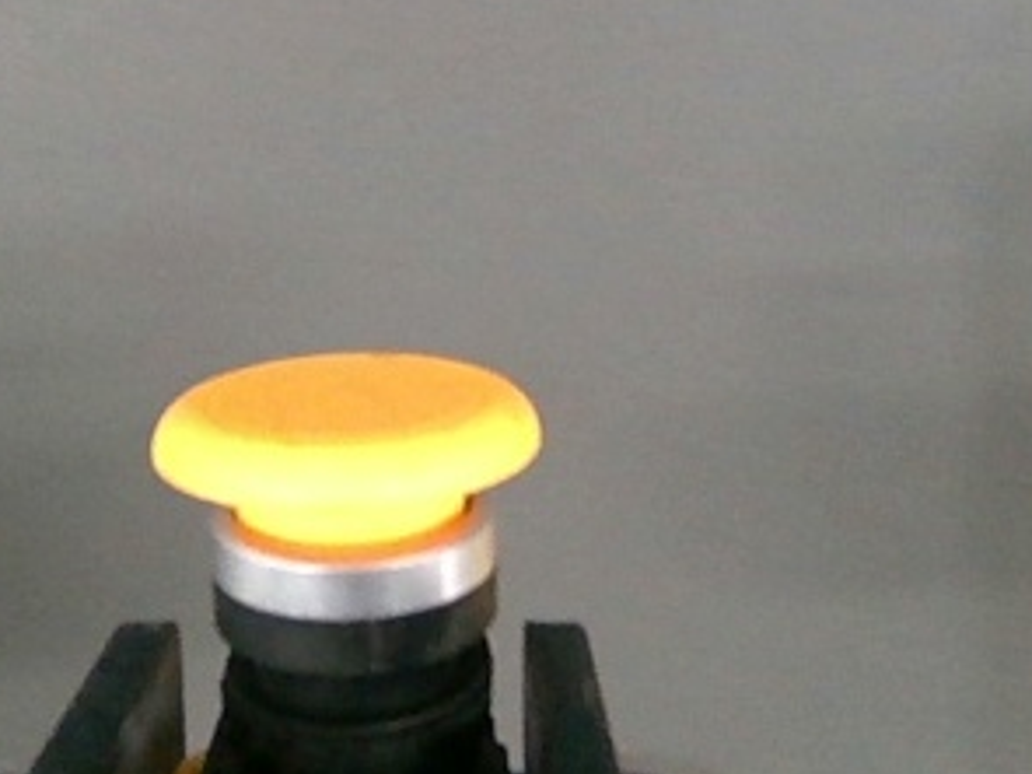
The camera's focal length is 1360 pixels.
| width across the yellow-capped button seen at 341,446 | 39 mm |
| depth of the yellow-capped button seen at 341,446 | 130 mm |
